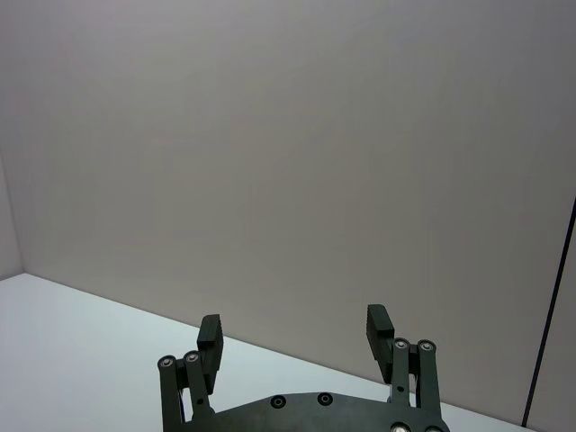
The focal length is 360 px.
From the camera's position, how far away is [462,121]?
0.368m

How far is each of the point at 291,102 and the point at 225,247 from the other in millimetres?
240

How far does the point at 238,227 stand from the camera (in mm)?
529

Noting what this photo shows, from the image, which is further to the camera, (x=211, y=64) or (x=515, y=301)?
(x=211, y=64)

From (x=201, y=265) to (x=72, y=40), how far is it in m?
0.429

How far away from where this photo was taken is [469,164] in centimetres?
37.4

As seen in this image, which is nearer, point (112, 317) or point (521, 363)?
point (521, 363)

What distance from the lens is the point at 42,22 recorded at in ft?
1.971

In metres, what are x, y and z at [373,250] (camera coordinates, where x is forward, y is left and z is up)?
(0.444, -0.109, -0.043)

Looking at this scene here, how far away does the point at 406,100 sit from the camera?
38.7 centimetres

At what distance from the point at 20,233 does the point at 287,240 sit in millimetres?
683

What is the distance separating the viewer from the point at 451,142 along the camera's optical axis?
0.377 meters

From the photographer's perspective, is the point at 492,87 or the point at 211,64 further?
the point at 211,64

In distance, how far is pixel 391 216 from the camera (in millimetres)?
424

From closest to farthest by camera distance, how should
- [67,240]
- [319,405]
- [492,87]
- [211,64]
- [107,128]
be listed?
1. [319,405]
2. [492,87]
3. [211,64]
4. [107,128]
5. [67,240]

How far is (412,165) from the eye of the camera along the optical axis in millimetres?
400

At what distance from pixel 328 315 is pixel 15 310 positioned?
0.577 m

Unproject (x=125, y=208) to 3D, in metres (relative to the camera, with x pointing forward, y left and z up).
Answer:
(0.625, 0.285, 0.014)

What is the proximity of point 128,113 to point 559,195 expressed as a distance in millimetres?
588

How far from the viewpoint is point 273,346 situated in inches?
21.59

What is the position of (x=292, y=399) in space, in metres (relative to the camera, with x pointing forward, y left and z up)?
(0.107, -0.002, -0.055)

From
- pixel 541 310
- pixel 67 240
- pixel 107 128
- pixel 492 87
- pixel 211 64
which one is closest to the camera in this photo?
pixel 492 87

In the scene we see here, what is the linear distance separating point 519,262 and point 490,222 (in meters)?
0.051
